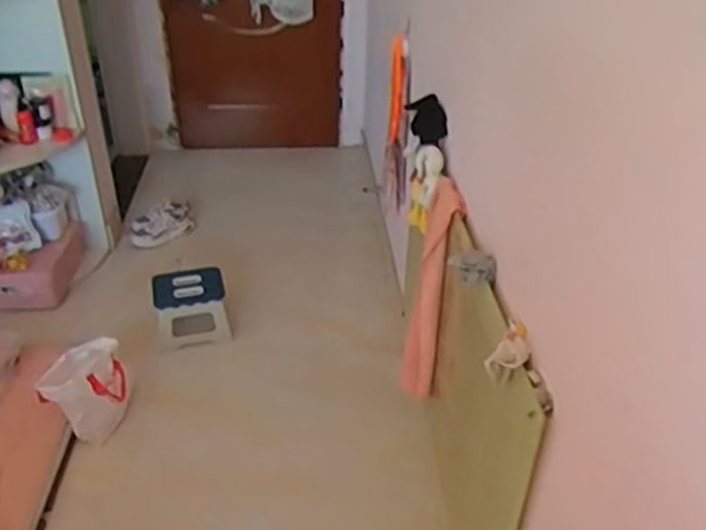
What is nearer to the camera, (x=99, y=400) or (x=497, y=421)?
(x=497, y=421)

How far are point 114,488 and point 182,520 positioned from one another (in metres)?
0.286

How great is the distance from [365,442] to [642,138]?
1.027m

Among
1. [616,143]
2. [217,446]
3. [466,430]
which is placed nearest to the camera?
[616,143]

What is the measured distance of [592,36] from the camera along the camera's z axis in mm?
1556

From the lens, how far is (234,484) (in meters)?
1.779

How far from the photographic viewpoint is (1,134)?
2.526 meters

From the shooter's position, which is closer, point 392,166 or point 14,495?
point 14,495

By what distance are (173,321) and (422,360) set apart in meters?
1.049

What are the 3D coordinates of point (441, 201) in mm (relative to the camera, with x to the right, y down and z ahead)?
(202, -144, 1534)

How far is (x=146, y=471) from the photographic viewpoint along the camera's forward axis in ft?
6.226

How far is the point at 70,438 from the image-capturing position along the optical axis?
1993 mm

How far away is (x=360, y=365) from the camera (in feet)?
7.249

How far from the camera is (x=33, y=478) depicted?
1820mm

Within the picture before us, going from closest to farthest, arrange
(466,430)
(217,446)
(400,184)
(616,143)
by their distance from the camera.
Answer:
(616,143), (466,430), (217,446), (400,184)

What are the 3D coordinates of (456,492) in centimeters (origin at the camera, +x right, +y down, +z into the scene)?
(26.0, 57.4, 170.4)

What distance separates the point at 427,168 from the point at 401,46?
802 millimetres

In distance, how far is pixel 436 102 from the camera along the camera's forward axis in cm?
178.6

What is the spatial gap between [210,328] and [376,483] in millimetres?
976

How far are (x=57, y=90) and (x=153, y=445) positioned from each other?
4.992 feet

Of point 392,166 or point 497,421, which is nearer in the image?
point 497,421

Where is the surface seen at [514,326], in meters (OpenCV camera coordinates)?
(0.263, 0.100, 1.098)

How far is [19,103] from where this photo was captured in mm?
2609
